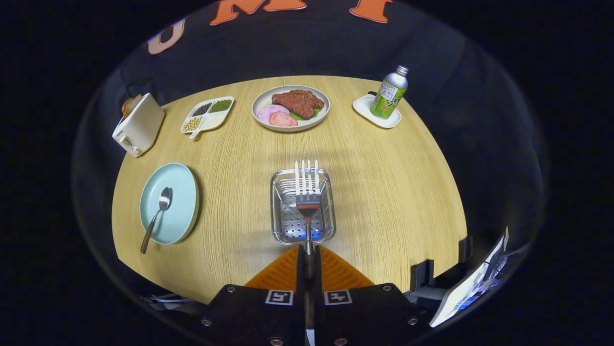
### What's the spatial distance between the point at <214, 139> and the point at <356, 233>? (Unit: millimetres) Digits only.
419

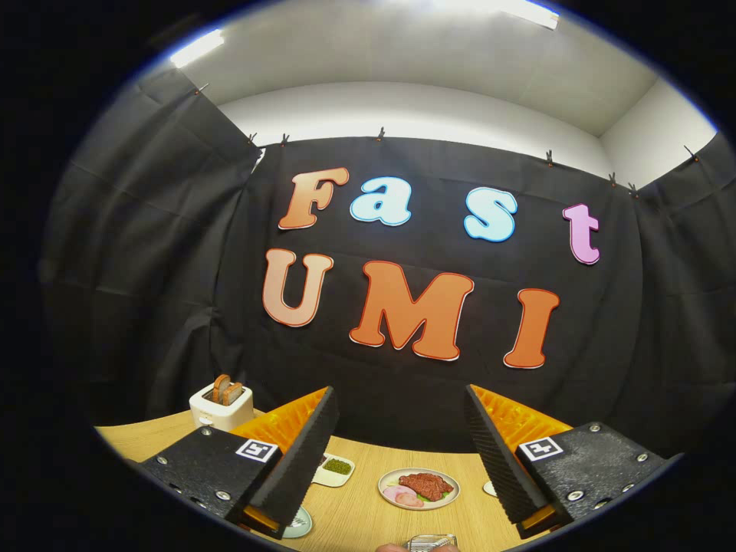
### What's the spatial distance between the point at <267, 116> and the point at <200, 322>? (Unit: millimetres) Digits only.
1613

